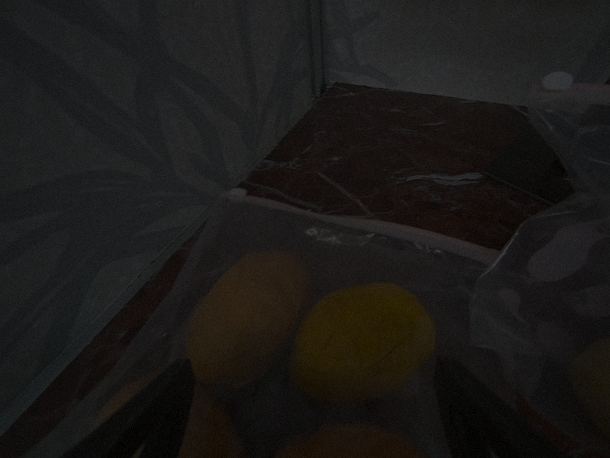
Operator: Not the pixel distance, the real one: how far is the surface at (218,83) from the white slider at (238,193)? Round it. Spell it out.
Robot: six inches
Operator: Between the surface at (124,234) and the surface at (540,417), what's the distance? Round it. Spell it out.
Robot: fourteen inches
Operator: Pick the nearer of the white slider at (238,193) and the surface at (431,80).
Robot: the white slider at (238,193)
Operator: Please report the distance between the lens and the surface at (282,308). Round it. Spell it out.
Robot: six inches
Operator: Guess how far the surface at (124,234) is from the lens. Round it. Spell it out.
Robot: eleven inches
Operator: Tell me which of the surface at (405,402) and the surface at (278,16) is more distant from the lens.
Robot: the surface at (278,16)
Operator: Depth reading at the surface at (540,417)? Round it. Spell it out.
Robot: six inches
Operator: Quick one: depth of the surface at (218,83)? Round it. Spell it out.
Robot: thirteen inches
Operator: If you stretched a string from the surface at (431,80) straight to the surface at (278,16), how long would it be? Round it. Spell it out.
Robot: ten inches
